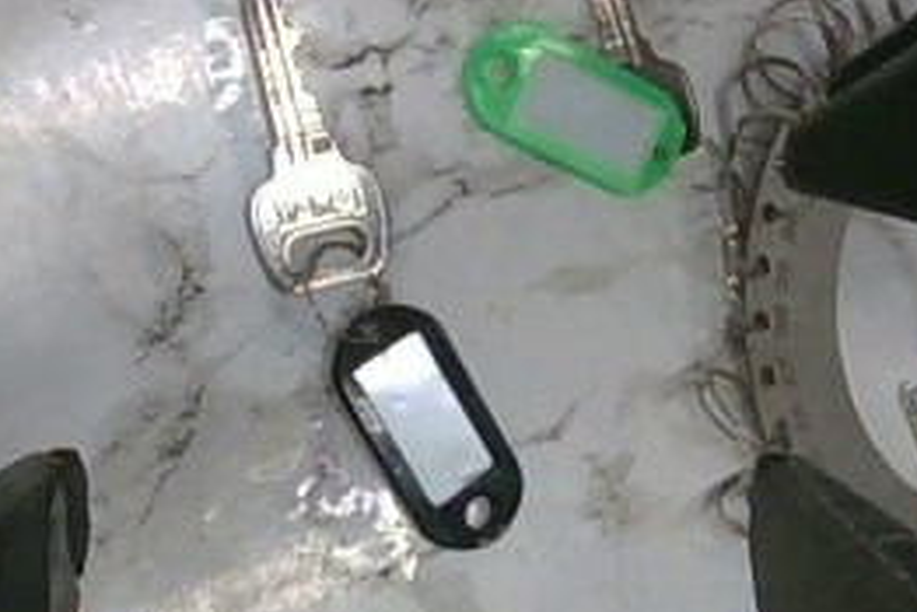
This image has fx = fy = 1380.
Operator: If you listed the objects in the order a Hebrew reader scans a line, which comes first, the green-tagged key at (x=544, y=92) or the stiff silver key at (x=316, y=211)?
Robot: the green-tagged key
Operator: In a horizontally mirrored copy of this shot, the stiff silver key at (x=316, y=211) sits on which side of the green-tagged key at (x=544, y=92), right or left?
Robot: right
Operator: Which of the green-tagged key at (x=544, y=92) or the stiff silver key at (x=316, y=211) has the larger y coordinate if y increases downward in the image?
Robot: the stiff silver key
